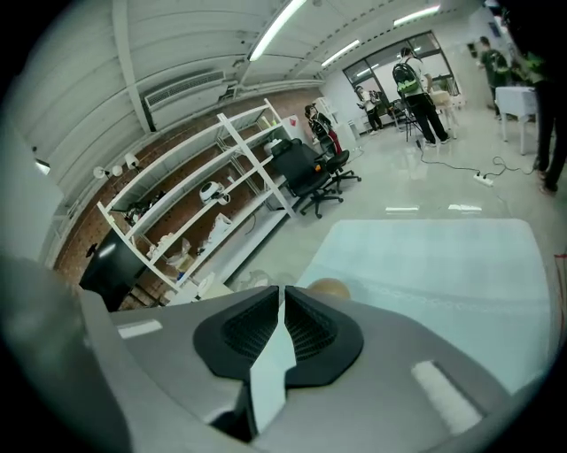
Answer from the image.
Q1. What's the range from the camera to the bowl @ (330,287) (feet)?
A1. The depth is 0.8 feet.

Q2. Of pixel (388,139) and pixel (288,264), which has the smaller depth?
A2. Pixel (288,264), by the look of it.

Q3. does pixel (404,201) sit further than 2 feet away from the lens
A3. Yes.

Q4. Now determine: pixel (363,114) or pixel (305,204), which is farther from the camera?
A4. Pixel (363,114) is deeper.

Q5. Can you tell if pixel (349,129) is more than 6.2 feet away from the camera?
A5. Yes.

